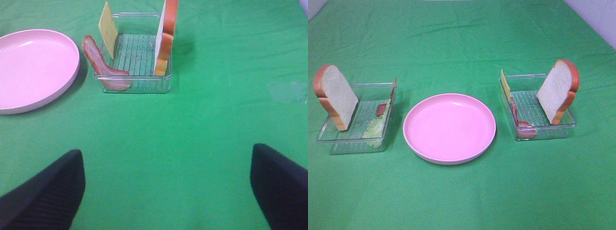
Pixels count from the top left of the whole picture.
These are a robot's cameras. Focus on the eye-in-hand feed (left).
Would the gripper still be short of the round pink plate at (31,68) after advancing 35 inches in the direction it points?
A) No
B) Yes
A
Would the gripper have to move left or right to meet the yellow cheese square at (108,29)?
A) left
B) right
A
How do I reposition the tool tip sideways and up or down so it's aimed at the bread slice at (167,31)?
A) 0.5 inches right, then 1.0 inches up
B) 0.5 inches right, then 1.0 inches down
A
